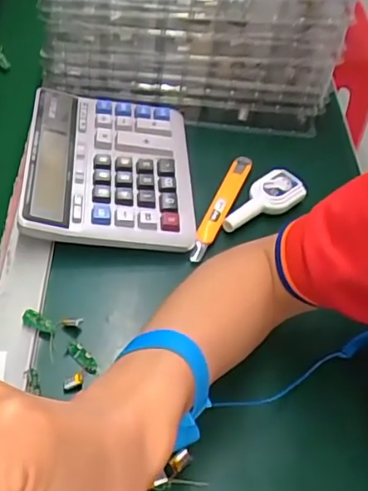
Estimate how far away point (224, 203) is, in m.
0.512
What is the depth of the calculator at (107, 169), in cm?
53.1
